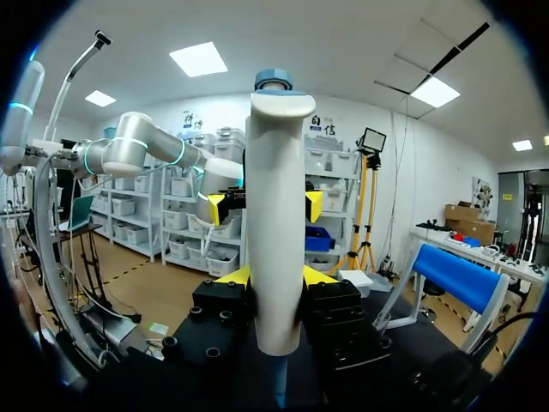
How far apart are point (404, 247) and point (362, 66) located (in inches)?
104.52

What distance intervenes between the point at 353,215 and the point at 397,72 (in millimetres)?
1801

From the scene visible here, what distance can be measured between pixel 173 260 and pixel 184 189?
97.1 centimetres

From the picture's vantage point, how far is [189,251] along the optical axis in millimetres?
2116

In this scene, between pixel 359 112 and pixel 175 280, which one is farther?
pixel 359 112

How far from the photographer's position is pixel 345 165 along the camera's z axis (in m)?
1.835

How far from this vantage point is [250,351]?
0.988 feet

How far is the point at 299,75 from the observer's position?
6.315 feet

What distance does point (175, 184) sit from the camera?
202.8 cm

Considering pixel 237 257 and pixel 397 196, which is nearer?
pixel 237 257

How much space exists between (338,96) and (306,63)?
0.850 m

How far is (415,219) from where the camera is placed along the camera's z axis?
230.1cm

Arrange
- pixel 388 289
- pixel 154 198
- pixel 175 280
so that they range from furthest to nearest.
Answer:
pixel 154 198 > pixel 175 280 > pixel 388 289

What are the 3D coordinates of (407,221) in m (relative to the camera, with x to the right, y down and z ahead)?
(2.043, 0.329, 2.311)

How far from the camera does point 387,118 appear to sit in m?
2.283

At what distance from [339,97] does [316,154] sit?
1259 mm

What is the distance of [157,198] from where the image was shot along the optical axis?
2410 millimetres

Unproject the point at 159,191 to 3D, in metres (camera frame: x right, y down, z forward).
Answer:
(-1.871, -0.130, 2.404)

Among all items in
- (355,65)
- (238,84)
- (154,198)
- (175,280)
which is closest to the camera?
(355,65)

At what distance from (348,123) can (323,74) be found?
2.716 feet

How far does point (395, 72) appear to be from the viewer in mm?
1377

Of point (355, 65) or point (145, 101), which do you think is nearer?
point (355, 65)

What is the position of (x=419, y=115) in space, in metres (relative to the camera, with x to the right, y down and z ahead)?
(2.408, -1.438, 2.116)
